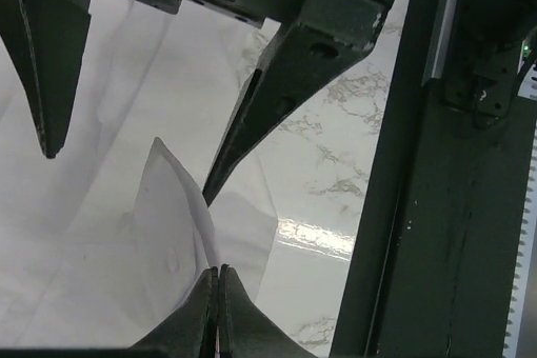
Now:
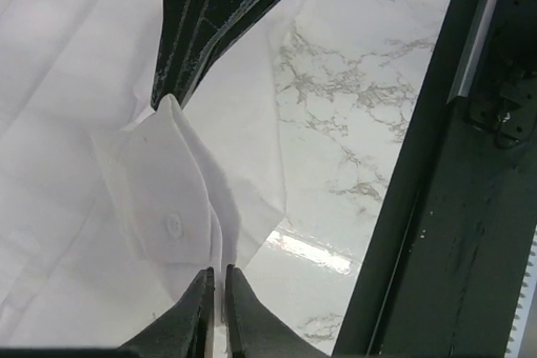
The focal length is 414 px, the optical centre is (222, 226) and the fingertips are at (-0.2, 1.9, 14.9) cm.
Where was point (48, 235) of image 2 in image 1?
[29, 272]
